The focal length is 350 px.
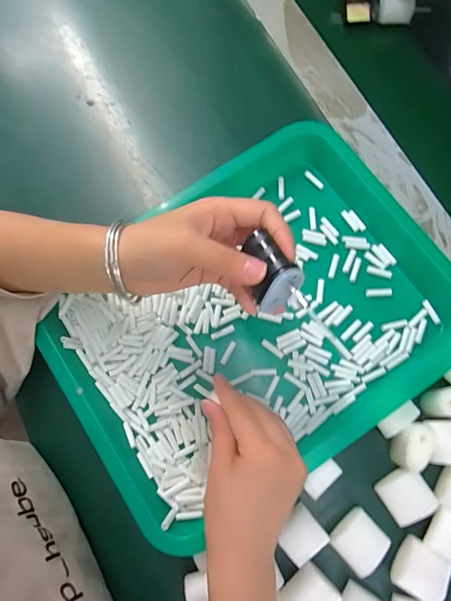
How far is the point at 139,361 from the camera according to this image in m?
0.31

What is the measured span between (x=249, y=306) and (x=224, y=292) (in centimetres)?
8.5

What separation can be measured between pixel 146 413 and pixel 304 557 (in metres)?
0.17

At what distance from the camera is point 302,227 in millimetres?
346

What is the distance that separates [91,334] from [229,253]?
17.1 centimetres

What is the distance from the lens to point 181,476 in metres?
0.28

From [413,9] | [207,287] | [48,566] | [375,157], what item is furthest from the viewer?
[413,9]

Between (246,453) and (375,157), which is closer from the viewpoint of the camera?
(246,453)

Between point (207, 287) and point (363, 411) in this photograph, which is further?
point (207, 287)

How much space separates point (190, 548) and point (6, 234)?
10.42 inches

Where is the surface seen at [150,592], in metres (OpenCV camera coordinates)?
(-0.062, 0.246, 0.276)

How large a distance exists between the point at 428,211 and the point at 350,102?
0.14 meters

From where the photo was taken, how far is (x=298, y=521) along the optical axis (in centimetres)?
25.4

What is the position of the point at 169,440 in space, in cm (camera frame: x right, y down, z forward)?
(-4.7, 12.1, 29.5)

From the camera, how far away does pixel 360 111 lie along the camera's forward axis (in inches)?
15.24

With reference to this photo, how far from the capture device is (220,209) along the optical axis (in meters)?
0.23

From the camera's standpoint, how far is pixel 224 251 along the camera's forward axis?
0.21m

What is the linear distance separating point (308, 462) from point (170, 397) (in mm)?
128

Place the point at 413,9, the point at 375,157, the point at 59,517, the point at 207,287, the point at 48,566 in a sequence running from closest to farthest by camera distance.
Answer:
the point at 48,566
the point at 59,517
the point at 207,287
the point at 375,157
the point at 413,9

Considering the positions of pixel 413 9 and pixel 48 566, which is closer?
pixel 48 566

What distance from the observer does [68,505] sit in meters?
0.27

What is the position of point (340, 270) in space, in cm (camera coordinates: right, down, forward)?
(10.9, -2.6, 33.0)

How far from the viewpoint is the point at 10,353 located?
0.958 feet
